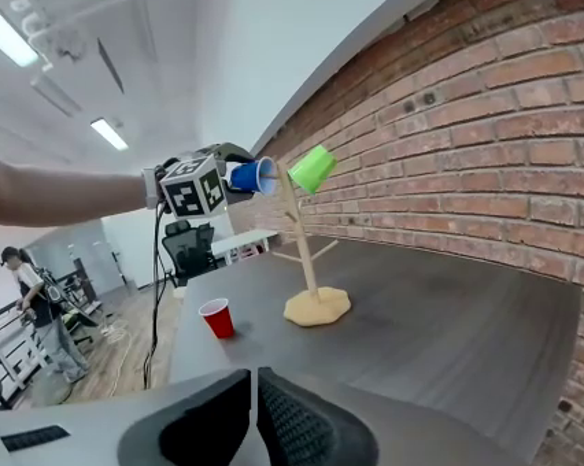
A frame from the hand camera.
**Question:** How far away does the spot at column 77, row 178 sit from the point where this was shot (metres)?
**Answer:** Close to 0.213 metres.

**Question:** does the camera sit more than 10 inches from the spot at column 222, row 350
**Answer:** yes

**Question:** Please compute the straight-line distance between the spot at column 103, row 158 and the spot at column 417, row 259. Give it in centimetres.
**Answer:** Approximately 540.7 centimetres.

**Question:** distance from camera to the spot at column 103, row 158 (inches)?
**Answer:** The spot at column 103, row 158 sits about 130.7 inches away.

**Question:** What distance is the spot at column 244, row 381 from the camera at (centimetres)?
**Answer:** I'd say 8.6 centimetres.

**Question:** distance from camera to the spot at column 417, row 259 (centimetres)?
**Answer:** Its depth is about 60.8 centimetres.

